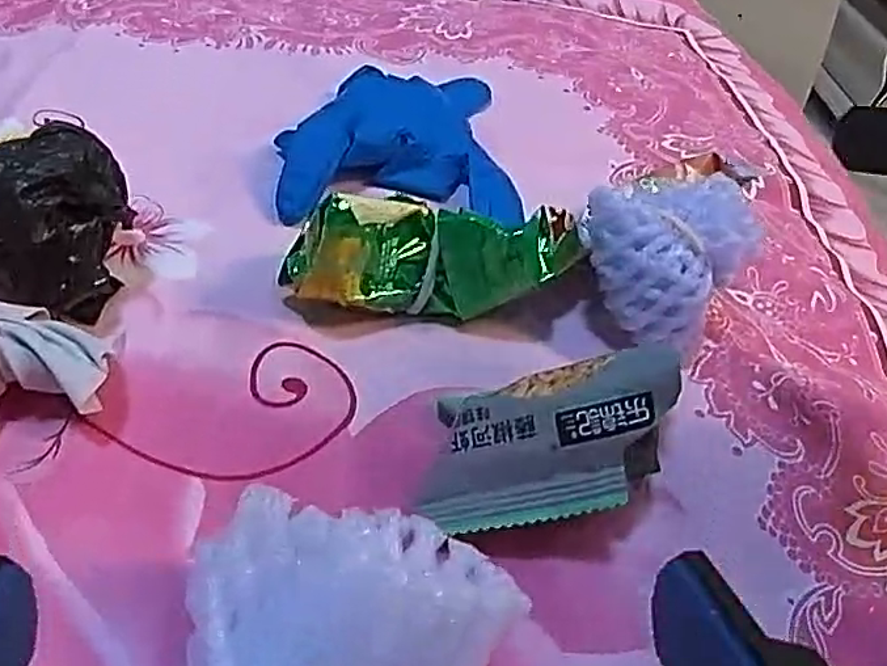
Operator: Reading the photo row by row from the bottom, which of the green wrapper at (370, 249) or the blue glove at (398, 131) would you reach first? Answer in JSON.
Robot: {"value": "the green wrapper"}
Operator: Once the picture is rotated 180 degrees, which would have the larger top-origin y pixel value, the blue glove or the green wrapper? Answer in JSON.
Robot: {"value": "the blue glove"}
